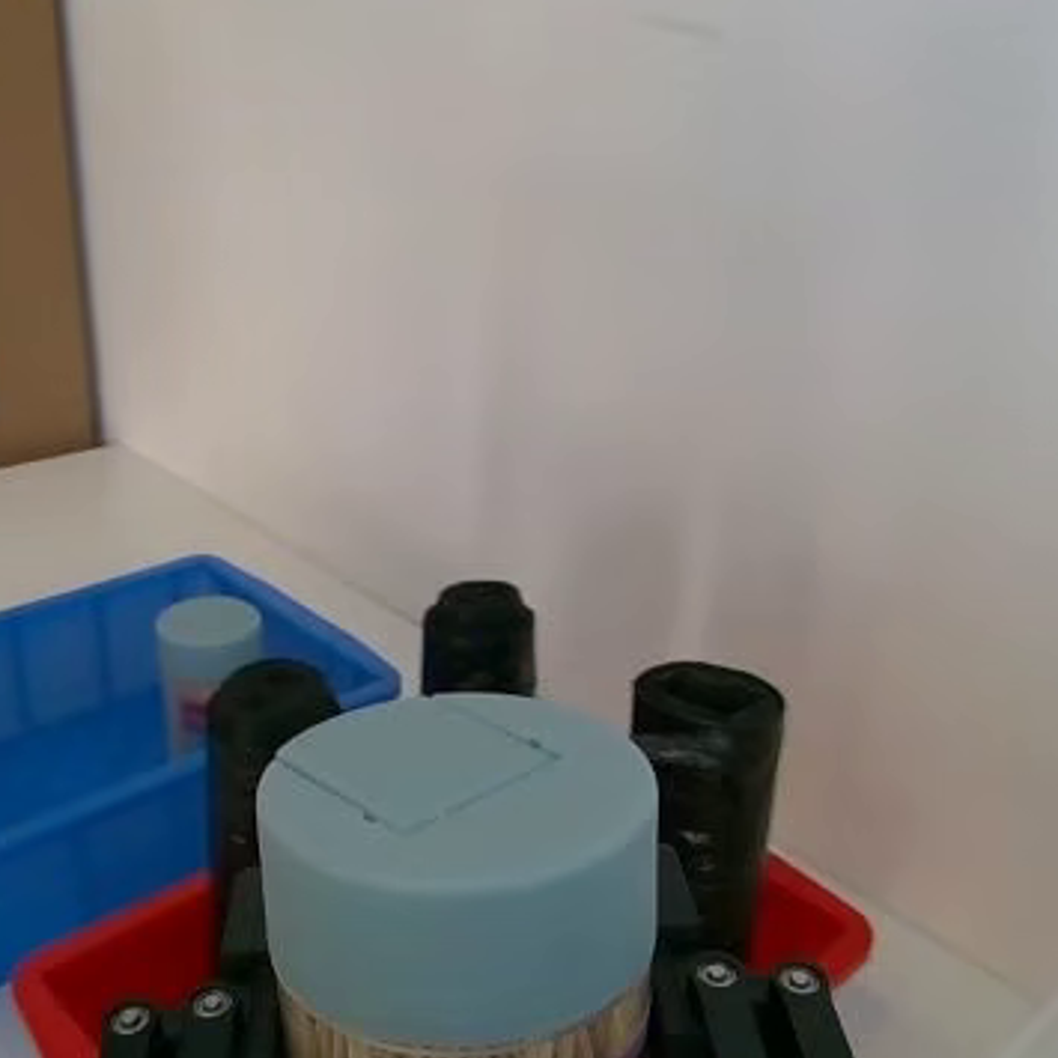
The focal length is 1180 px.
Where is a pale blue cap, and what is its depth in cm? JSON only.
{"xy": [457, 844], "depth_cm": 12.0}
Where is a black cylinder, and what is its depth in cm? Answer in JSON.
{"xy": [478, 630], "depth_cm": 41.1}
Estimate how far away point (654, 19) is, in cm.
49.3
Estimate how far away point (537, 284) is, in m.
0.585
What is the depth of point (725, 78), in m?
0.476
